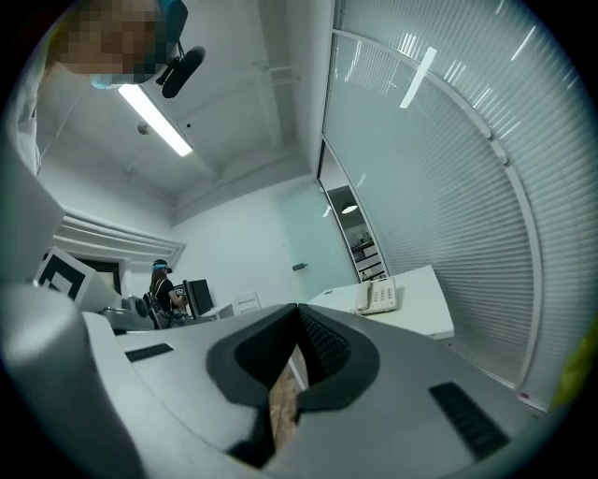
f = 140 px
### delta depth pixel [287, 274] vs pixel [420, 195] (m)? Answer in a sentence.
It's 1.37 meters deeper.

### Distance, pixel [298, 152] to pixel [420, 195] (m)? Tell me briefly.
Close to 2.37 meters.

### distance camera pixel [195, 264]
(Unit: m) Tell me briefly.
Approximately 2.03 meters.

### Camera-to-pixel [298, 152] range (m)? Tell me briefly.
2.43 meters, roughly.

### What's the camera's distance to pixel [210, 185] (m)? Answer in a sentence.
That's 2.38 meters.

